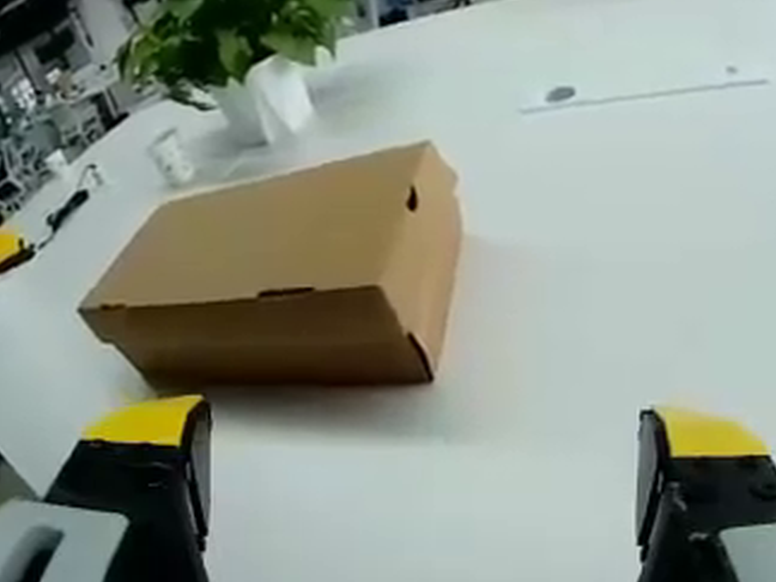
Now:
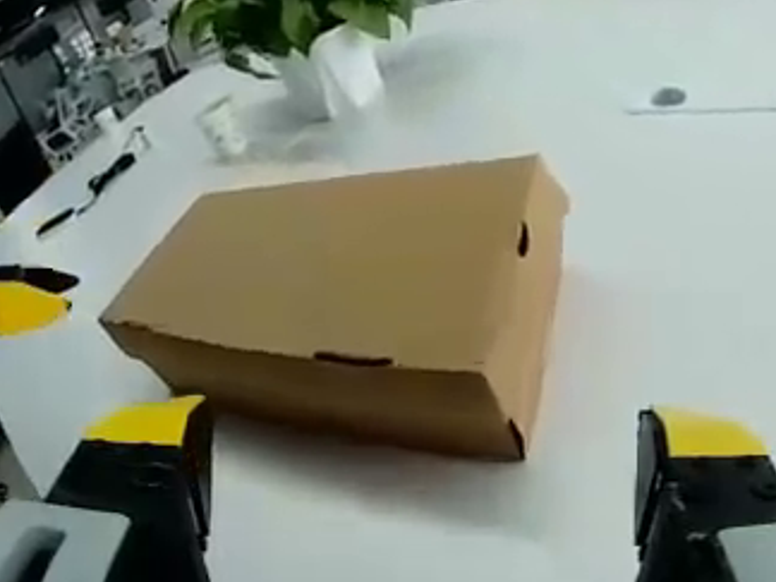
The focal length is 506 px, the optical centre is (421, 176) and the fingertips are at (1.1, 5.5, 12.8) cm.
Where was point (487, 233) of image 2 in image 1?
[383, 197]
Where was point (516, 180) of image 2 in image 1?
[408, 159]
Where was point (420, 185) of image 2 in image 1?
[335, 172]
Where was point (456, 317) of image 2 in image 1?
[360, 253]
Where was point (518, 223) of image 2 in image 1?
[407, 186]
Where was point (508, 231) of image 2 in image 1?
[399, 192]
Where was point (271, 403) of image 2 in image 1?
[224, 360]
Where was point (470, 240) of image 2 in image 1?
[370, 203]
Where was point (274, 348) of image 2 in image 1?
[226, 298]
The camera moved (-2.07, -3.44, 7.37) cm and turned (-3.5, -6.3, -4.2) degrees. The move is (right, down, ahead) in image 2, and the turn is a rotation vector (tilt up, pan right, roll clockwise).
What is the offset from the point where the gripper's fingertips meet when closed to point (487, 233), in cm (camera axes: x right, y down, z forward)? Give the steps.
Match in image 1: (383, 197)
Lens distortion: small
Corrected for the turn = (383, 197) rotated by (3.5, 6.3, 4.2) degrees = (438, 165)
Shift in y = 165 - 233 = -68 px
Pixels from centre = 165 - 176 = -11 px
Depth = (focal length * move down - pixels from centre * move ahead) / shift = (506 * (-3.44) - (-11) * 7.37) / (-68) = (-1740.64 - (-81.07)) / (-68) = -1659.57 / (-68) = 24.4 cm
Right of the camera = (x - centre x) * depth / focal length = (487 - 421) * 24.4 / 506 = 3.2 cm
Down from the camera = (y - centre y) * depth / focal length = (233 - 176) * 24.4 / 506 = 2.7 cm
From the fingertips = (right, down, depth) - fingertips = (3.2, 2.7, 24.4) - (1.1, 5.5, 12.8) = (2.1, -2.8, 11.6) cm
Between the fingers? no
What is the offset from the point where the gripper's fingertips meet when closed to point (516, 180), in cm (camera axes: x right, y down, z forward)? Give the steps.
Match in image 1: (408, 159)
Lens distortion: small
Corrected for the turn = (408, 159) rotated by (3.5, 6.3, 4.2) degrees = (466, 129)
Shift in y = 129 - 180 = -51 px
Pixels from centre = 129 - 176 = -47 px
Depth = (focal length * move down - pixels from centre * move ahead) / shift = (506 * (-3.44) - (-47) * 7.37) / (-51) = (-1740.64 - (-346.39)) / (-51) = -1394.25 / (-51) = 27.3 cm
Right of the camera = (x - centre x) * depth / focal length = (516 - 421) * 27.3 / 506 = 5.1 cm
Down from the camera = (y - centre y) * depth / focal length = (180 - 176) * 27.3 / 506 = 0.2 cm
From the fingertips = (right, down, depth) - fingertips = (5.1, 0.2, 27.3) - (1.1, 5.5, 12.8) = (4.0, -5.3, 14.5) cm
Between the fingers? no
